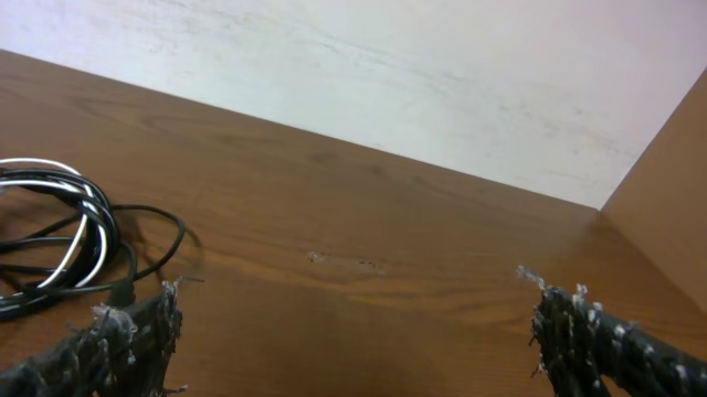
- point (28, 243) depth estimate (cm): 27.7
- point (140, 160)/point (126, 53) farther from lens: point (126, 53)
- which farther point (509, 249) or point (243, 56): point (243, 56)
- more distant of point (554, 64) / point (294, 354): point (554, 64)
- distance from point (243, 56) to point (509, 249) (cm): 48.1
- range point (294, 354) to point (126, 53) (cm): 54.1
